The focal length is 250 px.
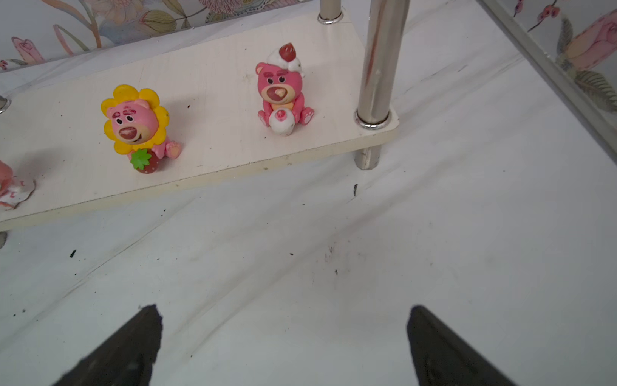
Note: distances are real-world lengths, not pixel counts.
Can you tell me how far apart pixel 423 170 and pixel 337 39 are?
16.2 cm

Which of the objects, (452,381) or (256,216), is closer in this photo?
(452,381)

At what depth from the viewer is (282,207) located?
10.64 inches

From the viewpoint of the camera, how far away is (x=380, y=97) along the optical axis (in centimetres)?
19.6

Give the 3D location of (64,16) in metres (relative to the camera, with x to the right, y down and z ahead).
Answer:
(-0.490, -0.332, 0.435)

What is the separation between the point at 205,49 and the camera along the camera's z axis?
0.988ft

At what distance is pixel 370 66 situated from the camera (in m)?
0.18

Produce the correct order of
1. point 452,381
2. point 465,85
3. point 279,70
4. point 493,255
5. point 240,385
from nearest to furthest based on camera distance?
point 452,381, point 279,70, point 240,385, point 493,255, point 465,85

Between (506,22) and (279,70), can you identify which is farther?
(506,22)

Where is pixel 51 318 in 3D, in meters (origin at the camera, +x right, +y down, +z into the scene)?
(-0.260, 0.119, 0.238)

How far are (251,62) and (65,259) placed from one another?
29.8 centimetres

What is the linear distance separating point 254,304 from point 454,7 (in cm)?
46.8

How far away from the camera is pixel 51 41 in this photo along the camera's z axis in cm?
46.8

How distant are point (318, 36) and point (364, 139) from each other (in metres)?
0.15

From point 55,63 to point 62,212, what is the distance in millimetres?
446

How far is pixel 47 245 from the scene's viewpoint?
0.27 m

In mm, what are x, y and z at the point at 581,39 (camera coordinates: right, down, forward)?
(340, -182, 346)

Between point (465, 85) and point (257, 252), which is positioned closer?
point (257, 252)

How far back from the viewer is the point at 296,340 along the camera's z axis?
0.716ft

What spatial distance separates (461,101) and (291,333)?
29.7cm

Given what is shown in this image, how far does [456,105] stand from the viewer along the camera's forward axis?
30.6 cm

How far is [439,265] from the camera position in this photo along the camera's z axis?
0.771 feet

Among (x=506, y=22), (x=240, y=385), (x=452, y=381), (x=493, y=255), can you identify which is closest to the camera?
(x=452, y=381)
